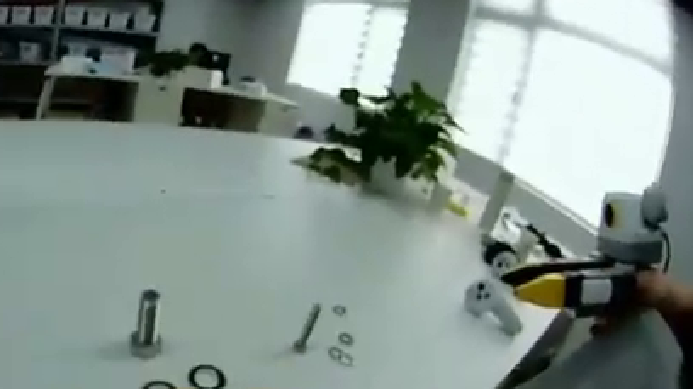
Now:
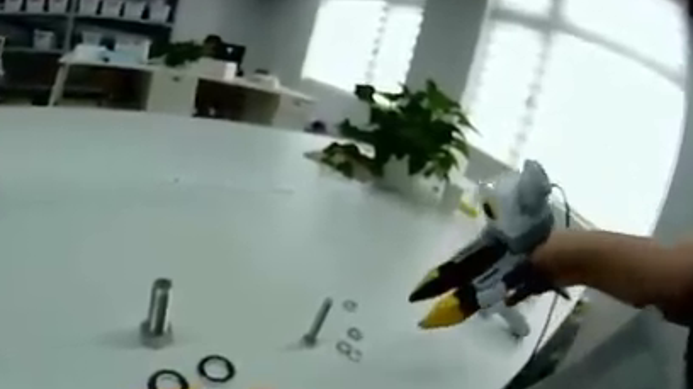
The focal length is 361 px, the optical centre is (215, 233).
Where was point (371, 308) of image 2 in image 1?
[361, 312]
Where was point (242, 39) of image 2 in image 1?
[227, 47]
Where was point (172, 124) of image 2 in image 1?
[159, 135]
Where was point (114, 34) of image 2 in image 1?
[100, 45]
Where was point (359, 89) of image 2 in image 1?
[344, 93]
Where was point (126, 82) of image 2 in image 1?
[113, 93]
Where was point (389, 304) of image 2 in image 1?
[380, 308]
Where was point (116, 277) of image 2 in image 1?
[105, 290]
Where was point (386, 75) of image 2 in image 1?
[371, 78]
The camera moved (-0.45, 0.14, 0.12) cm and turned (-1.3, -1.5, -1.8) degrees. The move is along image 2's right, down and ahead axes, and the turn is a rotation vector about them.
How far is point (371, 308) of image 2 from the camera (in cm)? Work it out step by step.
Same point in image 1: (361, 312)
Lens distortion: too large to triangulate
Estimated depth ≈ 45.2 cm
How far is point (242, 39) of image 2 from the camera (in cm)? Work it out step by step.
Same point in image 1: (227, 47)
Lens distortion: too large to triangulate
Estimated depth ≈ 532.4 cm
